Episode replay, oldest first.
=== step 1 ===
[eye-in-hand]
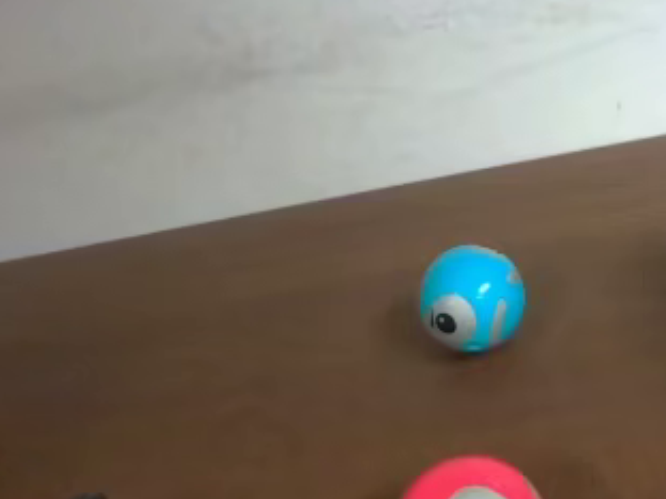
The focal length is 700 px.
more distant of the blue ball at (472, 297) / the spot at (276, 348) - The spot at (276, 348)
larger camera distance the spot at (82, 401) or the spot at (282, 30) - The spot at (282, 30)
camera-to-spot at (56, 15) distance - 60.2cm
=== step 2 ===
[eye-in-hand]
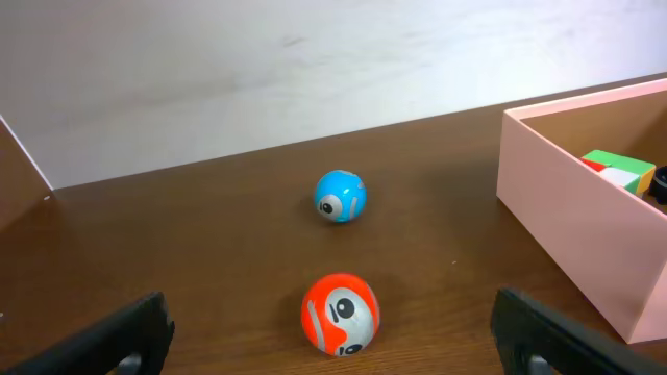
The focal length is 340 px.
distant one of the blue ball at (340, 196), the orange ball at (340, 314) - The blue ball
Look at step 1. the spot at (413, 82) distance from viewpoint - 58.7cm
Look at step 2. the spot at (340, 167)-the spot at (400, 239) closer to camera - The spot at (400, 239)
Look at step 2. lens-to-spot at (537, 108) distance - 33.1cm
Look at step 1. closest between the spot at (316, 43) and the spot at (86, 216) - The spot at (316, 43)
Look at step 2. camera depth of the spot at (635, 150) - 35.8cm
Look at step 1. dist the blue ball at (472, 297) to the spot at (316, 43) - 30.7cm
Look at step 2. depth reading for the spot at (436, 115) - 61.4cm
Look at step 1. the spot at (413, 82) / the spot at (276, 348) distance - 26.6cm
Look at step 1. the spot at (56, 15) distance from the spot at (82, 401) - 32.0cm
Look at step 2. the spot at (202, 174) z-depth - 58.3cm
